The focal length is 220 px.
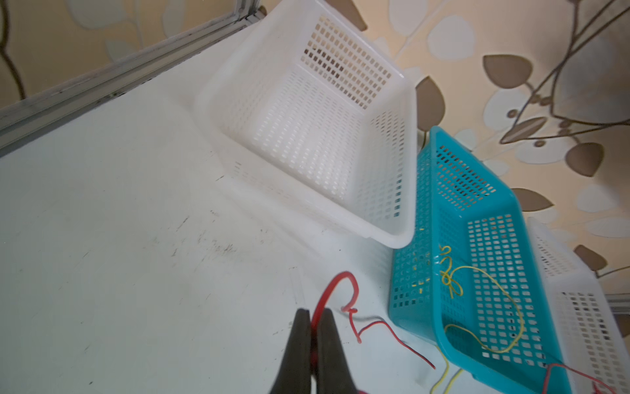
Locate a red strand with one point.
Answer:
(346,274)

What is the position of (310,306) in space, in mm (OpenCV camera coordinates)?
(-5, 128, 276)

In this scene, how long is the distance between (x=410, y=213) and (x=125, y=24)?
44.4 centimetres

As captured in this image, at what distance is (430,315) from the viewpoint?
23.0 cm

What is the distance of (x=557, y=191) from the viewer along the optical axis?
495 mm

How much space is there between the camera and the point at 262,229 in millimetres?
283

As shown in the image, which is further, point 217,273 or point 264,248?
point 264,248

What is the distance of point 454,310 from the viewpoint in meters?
0.39

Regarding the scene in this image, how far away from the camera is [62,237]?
0.20 meters

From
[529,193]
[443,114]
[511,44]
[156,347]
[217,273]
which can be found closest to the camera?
[156,347]

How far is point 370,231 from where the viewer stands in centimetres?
22.9

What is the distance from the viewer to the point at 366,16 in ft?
1.38

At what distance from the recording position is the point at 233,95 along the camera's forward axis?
0.797ft

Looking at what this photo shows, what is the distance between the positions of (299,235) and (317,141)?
16.4 cm

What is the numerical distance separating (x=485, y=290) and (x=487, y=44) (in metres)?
0.41

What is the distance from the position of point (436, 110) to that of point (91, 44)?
1.924 feet

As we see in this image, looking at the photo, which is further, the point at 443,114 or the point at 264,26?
the point at 443,114

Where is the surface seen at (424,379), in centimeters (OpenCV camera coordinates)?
(15.6, 24.3, 31.3)
